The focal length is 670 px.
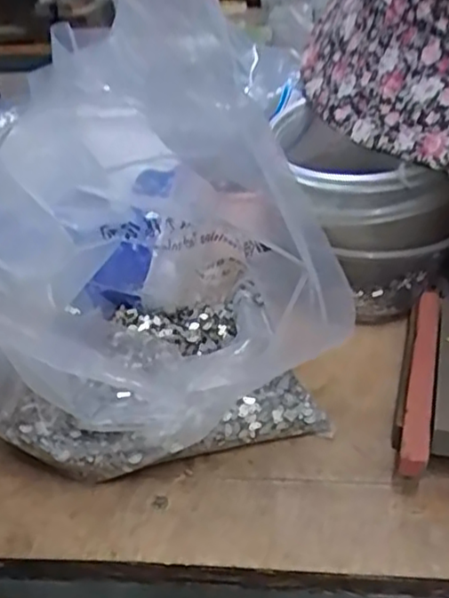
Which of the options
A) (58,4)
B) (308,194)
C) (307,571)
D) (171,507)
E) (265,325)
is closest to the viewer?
(307,571)

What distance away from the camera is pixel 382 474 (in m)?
0.312

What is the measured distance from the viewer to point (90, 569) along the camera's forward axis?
10.81 inches

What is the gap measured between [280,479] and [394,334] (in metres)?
0.148

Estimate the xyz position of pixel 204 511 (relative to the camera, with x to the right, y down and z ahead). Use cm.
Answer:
(-0.9, 9.7, 29.5)

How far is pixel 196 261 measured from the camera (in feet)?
1.269

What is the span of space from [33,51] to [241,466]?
139.3cm

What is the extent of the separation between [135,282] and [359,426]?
0.147 metres

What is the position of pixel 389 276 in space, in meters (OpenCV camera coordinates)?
(0.097, -0.012, 0.401)

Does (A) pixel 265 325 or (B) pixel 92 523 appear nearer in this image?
(B) pixel 92 523

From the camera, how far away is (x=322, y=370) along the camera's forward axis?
39.4 centimetres

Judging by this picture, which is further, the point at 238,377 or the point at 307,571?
the point at 238,377

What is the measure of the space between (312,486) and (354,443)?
3.5cm

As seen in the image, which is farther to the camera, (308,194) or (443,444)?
(308,194)

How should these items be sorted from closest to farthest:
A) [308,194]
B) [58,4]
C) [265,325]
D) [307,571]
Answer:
[307,571] → [265,325] → [308,194] → [58,4]

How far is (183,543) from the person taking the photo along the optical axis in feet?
0.910

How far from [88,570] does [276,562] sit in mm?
81

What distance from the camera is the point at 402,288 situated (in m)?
0.405

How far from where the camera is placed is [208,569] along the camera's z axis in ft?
0.886

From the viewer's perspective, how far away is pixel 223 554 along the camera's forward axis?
0.272 metres

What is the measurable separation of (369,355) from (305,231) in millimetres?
84

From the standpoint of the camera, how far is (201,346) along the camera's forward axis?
368mm

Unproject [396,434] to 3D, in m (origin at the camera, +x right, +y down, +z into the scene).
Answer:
(0.084, 0.066, 0.325)
